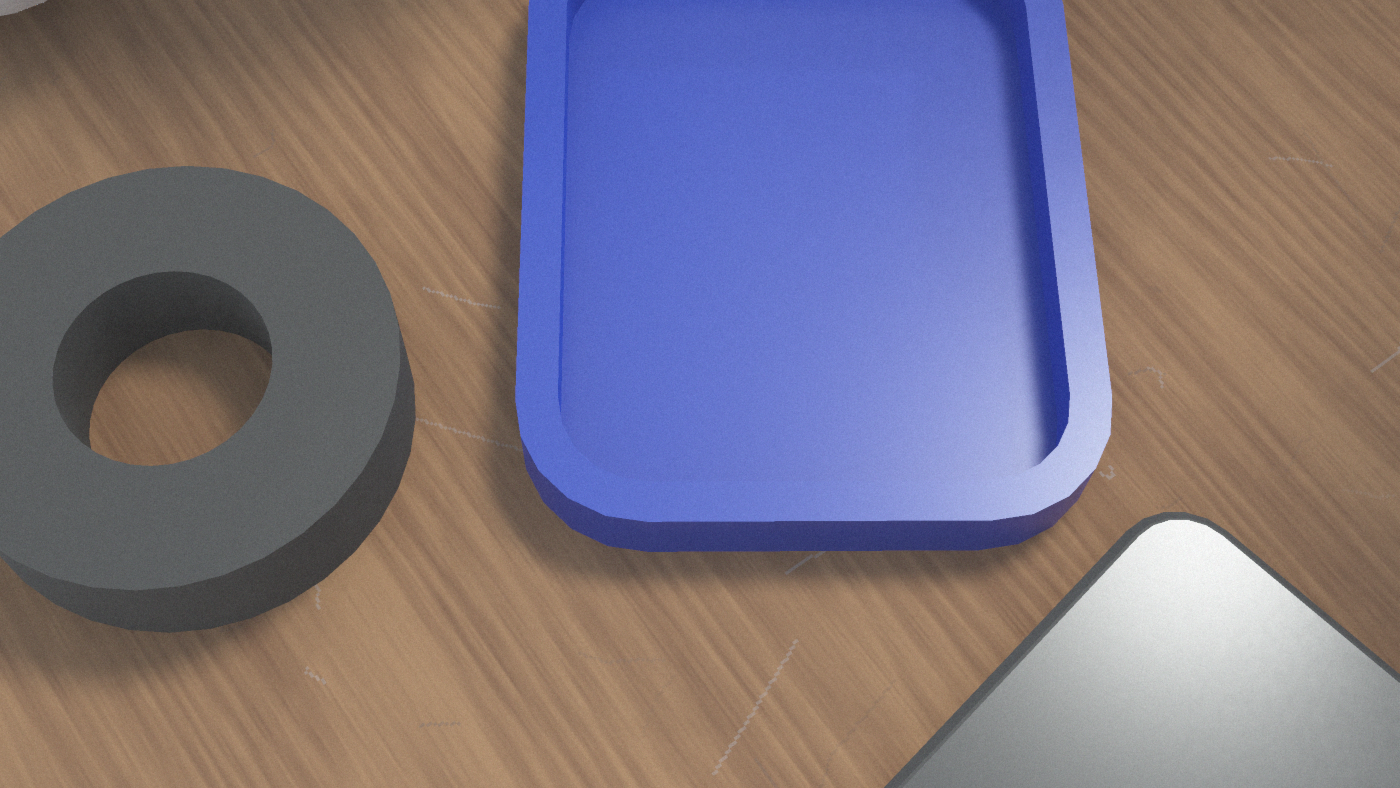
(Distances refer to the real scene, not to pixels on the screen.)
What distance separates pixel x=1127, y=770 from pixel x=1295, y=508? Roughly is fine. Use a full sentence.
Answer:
The actual distance between pixel x=1127, y=770 and pixel x=1295, y=508 is close to 5 centimeters.
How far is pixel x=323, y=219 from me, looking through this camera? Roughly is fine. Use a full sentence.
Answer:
The z-distance from the camera to pixel x=323, y=219 is 28 centimeters.
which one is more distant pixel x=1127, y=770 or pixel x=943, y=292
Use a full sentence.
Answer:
Comparing pixel x=943, y=292 and pixel x=1127, y=770, the more distant object is pixel x=943, y=292.
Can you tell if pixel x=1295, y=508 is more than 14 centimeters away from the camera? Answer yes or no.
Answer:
yes
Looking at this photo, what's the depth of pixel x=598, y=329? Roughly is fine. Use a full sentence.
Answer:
Relative to the camera, pixel x=598, y=329 sits at a depth of 29 centimeters.
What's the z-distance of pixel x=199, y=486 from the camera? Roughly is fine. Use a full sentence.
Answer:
From the viewpoint of this photo, pixel x=199, y=486 is 26 centimeters away.
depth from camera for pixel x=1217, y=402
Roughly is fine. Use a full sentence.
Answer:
In camera coordinates, pixel x=1217, y=402 has a depth of 29 centimeters.
